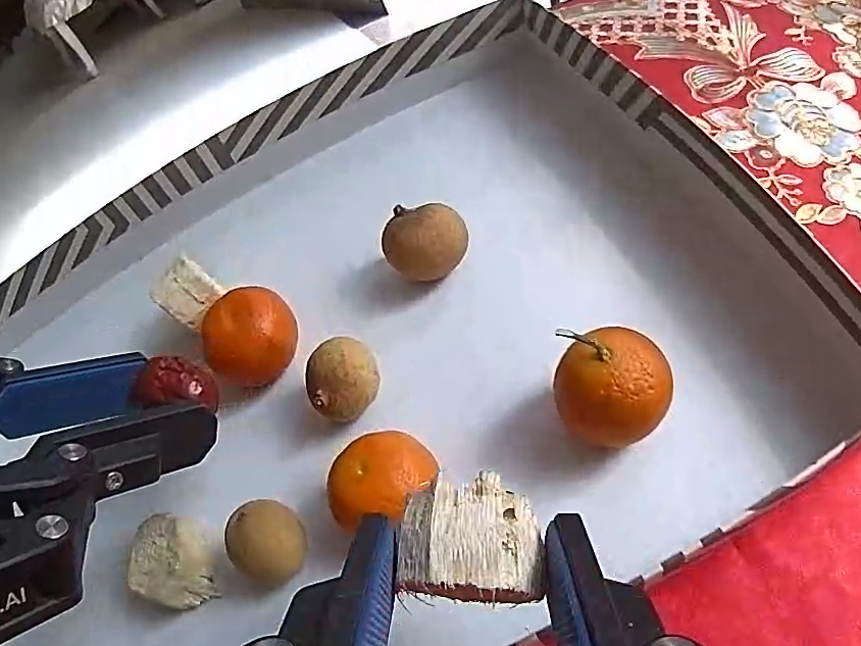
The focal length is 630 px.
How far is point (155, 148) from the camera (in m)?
1.660
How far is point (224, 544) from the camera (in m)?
0.173
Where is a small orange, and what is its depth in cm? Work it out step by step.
Location: (614, 380)
Edge pixels: (613, 327), (613, 447)
Span in the image = 447 - 327 = 120 px
Physical span ≈ 3.1 cm
Depth = focal length · physical span / span in the image = 630 · 3.1 / 120 = 16.3 cm
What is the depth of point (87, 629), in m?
0.187
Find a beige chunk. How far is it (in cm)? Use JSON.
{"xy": [172, 559], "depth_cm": 17.2}
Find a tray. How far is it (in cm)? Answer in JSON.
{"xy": [603, 209], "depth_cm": 21.6}
